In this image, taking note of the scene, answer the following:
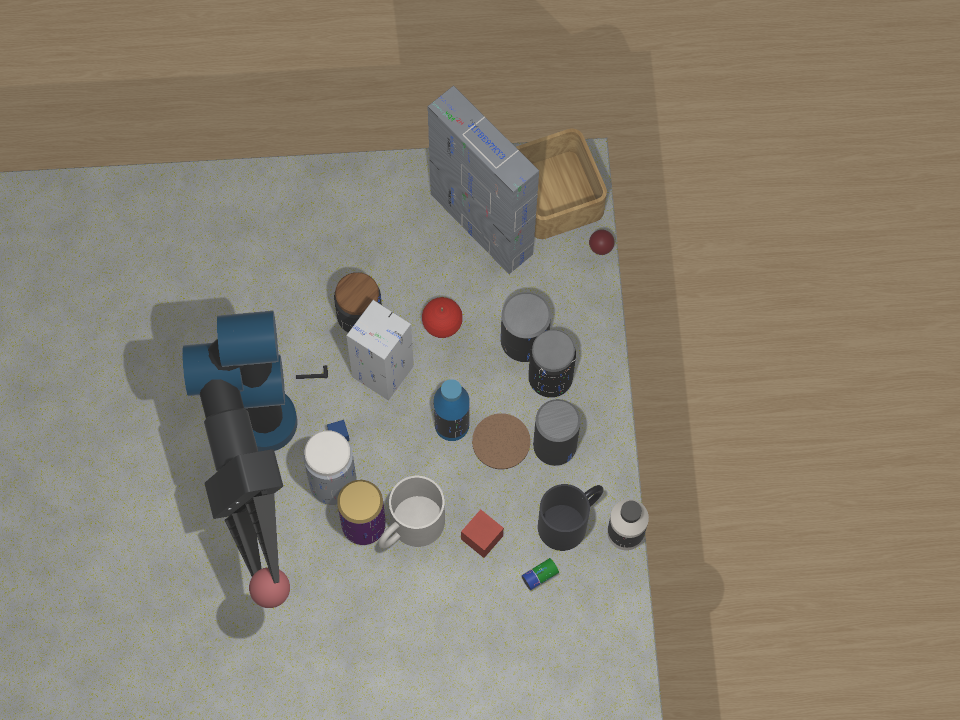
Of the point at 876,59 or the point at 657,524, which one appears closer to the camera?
the point at 657,524

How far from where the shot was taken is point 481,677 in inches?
124.50

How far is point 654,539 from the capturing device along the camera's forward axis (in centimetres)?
418.5

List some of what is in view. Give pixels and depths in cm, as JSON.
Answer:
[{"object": "block", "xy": [482, 533], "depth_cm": 319.2}, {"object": "mug", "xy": [415, 513], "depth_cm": 324.4}]

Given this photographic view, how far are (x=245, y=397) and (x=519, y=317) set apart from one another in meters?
0.43

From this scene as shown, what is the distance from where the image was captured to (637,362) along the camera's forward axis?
14.148 feet

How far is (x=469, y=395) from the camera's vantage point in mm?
3315

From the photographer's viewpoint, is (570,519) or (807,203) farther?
(807,203)

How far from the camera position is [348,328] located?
3.32 metres

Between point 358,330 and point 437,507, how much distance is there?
11.80 inches

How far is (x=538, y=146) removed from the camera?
133.78 inches

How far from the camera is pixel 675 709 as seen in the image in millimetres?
4069

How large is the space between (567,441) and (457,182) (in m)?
0.43

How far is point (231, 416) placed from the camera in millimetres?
3038

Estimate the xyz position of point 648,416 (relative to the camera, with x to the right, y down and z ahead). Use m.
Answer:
(0.331, 0.111, 4.273)

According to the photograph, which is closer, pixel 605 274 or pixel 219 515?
pixel 219 515

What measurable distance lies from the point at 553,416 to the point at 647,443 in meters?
1.10

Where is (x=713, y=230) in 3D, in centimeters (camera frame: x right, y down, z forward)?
(47.4, -26.3, 441.4)
